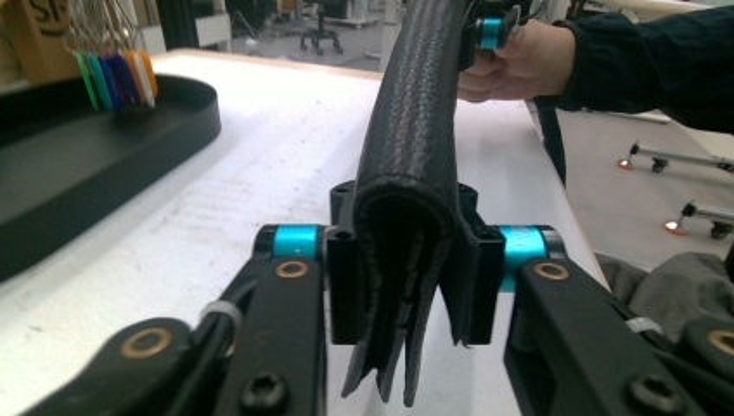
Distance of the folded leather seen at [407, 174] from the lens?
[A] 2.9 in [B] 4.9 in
A

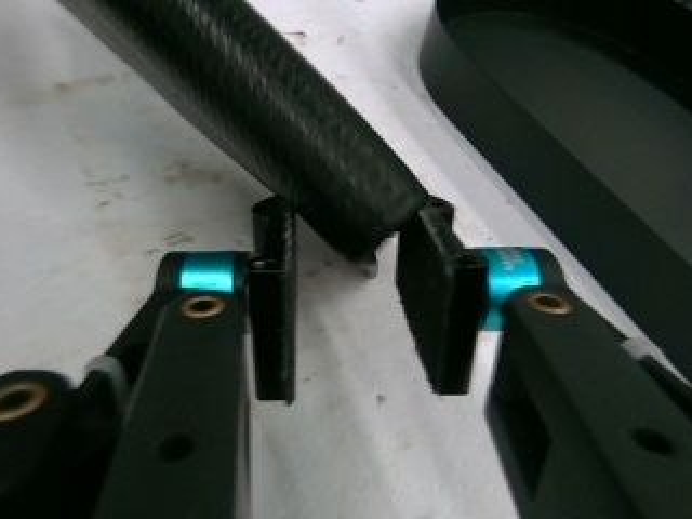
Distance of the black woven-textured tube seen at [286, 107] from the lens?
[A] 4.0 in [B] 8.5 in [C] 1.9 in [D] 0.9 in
A

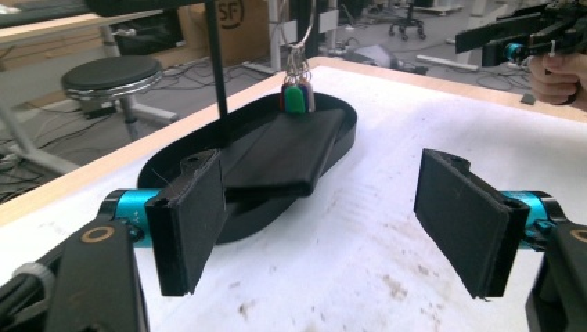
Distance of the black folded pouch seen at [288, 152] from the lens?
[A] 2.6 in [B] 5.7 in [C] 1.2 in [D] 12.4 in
D

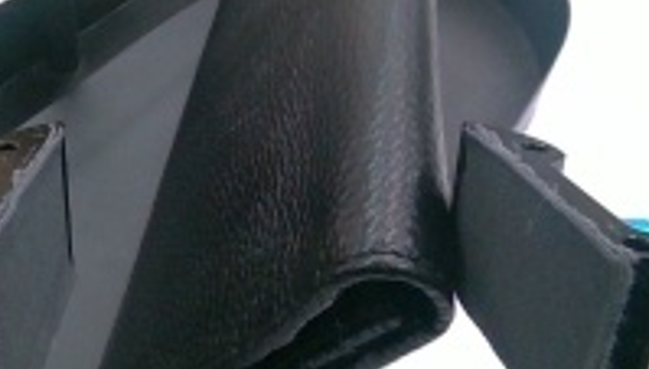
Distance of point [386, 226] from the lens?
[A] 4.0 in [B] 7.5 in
A

